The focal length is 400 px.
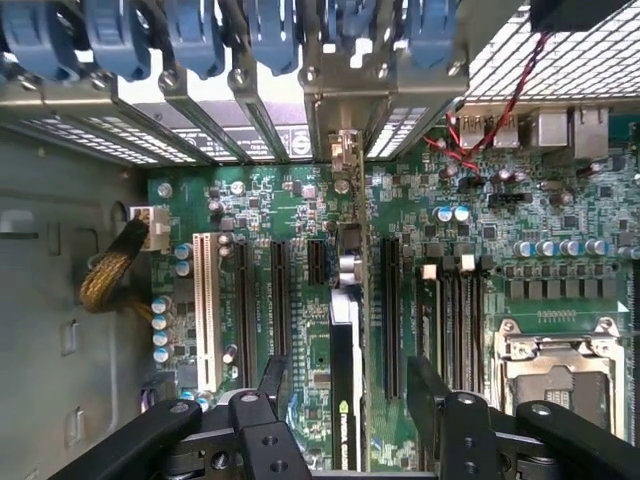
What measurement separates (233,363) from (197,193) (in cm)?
9.8

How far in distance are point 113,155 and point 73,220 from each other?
0.036 m

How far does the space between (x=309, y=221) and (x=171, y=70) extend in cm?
12.2

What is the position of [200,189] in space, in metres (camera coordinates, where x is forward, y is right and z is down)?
(0.220, -0.067, -0.031)

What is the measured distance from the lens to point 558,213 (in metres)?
0.220

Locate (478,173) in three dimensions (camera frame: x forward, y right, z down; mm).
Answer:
(200, 80, -36)

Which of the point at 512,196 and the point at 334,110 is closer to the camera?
the point at 334,110

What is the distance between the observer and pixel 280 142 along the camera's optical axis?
0.174 meters

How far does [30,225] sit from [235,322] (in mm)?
109

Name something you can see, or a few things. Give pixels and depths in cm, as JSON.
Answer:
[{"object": "motherboard", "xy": [271, 200], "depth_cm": 22.0}]

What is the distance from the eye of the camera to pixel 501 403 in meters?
0.222

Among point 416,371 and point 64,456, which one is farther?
point 64,456

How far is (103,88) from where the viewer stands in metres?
0.112

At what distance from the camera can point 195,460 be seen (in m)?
0.091

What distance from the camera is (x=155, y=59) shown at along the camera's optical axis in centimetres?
10.8

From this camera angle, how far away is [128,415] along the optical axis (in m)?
0.205

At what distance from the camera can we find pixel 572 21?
90mm

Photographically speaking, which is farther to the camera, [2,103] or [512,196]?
[512,196]
